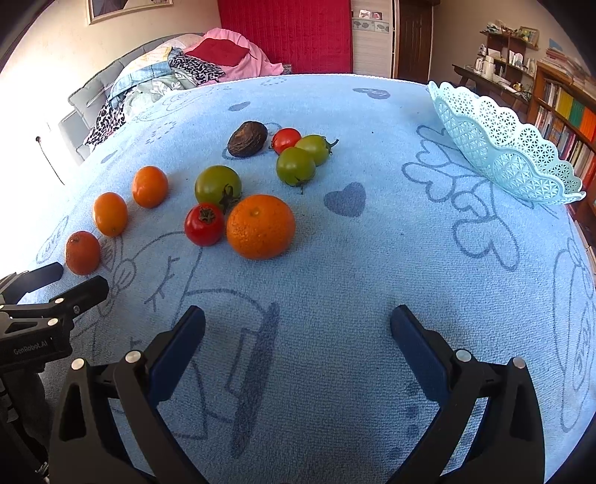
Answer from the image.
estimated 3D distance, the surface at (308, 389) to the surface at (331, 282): 6.0cm
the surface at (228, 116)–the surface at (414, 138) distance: 24.2cm
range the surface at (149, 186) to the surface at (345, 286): 17.4cm
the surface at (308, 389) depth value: 9.3cm
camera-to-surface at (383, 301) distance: 11.5cm
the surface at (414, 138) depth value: 20.7cm
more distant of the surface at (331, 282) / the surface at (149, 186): The surface at (149, 186)
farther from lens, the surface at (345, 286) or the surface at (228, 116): The surface at (228, 116)
